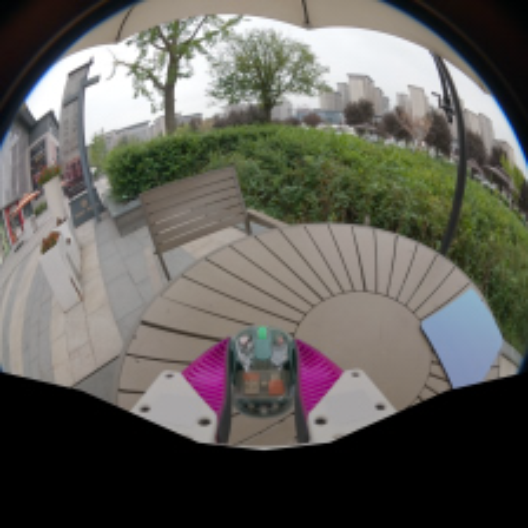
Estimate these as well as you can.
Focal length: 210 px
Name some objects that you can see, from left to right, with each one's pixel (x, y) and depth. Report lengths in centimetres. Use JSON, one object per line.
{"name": "brown slatted chair", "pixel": [177, 213], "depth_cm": 85.2}
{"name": "green tree", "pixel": [361, 111], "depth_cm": 420.8}

